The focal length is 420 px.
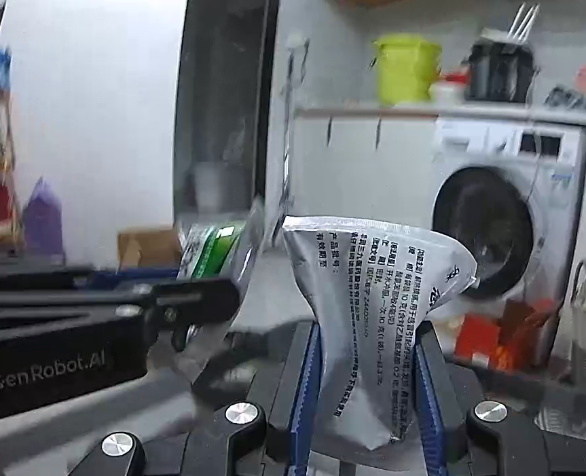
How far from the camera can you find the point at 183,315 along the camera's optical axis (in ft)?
0.49

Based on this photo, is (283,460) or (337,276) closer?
(283,460)

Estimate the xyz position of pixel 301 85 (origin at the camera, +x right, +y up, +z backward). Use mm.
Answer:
(31, 956, -2514)

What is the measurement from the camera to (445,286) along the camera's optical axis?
0.12 m

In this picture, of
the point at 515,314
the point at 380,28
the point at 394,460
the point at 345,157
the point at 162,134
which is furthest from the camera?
the point at 380,28

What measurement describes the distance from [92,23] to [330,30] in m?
1.69

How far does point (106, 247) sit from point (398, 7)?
7.218ft

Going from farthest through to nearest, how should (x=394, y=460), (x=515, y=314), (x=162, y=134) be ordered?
(x=162, y=134)
(x=515, y=314)
(x=394, y=460)

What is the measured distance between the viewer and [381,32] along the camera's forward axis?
2490 millimetres

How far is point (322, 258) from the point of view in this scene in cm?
12.8

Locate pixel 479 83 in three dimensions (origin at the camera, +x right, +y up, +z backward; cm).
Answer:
(70.4, 60.5, -141.4)

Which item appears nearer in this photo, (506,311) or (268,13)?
(506,311)

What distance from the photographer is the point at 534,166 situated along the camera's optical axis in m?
1.16

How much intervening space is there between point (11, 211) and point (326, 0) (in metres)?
2.27

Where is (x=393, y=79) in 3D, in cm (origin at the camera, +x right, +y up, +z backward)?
(44.9, 73.7, -179.8)

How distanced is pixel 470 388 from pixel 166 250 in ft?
5.17

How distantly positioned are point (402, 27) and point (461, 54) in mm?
522

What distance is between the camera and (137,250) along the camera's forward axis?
1.35 metres

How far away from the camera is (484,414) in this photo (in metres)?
0.07

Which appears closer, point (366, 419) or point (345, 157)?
point (366, 419)

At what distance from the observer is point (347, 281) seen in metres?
0.12

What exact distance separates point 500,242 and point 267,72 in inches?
68.22

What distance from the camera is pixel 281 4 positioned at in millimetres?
2306
